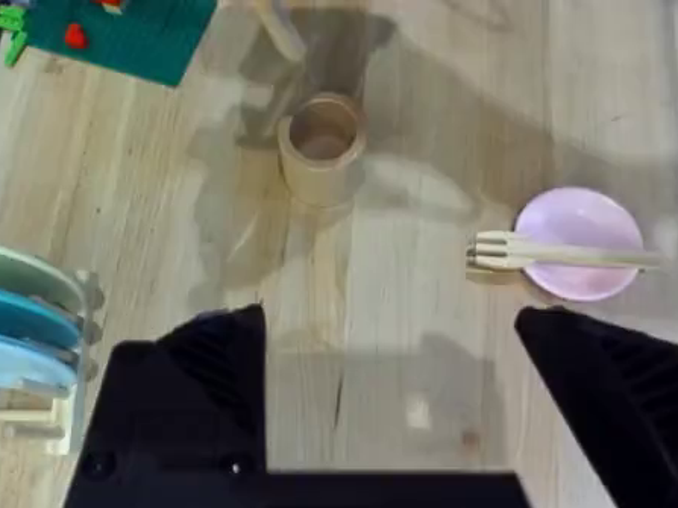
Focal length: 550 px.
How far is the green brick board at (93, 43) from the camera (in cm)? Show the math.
Real size ≈ 14.7 cm
Opposite edges: (29, 43), (197, 43)
Size in the image = 197 - 29 = 168 px
Depth = focal length · real size / size in the image = 550 · 14.7 / 168 = 48.1 cm
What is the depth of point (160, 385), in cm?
12.4
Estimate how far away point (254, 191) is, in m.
0.413
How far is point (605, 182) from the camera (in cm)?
38.5
